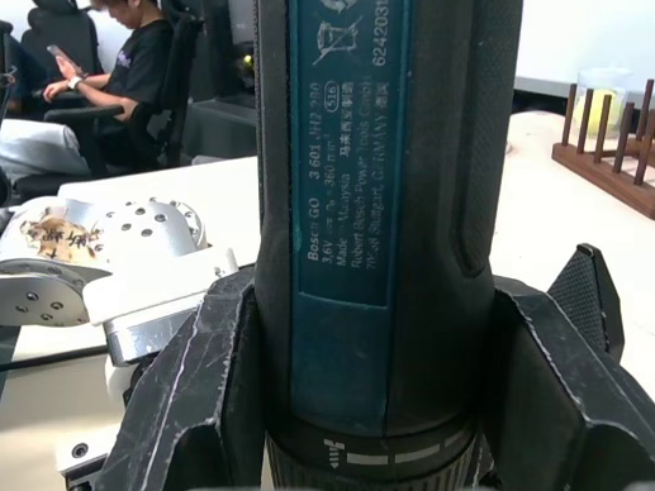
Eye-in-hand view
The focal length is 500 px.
distance from camera to the spot at pixel column 308, row 428? 7.5 cm
How far off is the spot at pixel column 352, row 153 from whoever took this picture? 6.0 cm
Report the depth value at the spot at pixel column 255, row 318. 7.5 cm
depth of the spot at pixel column 232, row 347 6.4 cm
